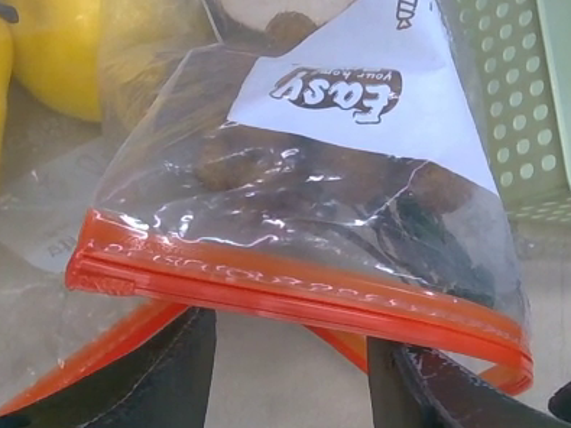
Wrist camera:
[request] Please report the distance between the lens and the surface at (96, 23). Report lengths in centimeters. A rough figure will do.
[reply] 21
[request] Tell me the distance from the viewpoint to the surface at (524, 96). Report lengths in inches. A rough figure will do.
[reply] 12
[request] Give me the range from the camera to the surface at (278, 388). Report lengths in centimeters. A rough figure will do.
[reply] 27
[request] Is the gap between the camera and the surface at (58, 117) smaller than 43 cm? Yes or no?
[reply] yes
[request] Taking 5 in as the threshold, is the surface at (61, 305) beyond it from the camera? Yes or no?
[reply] yes
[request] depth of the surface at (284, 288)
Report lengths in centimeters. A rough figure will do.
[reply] 9
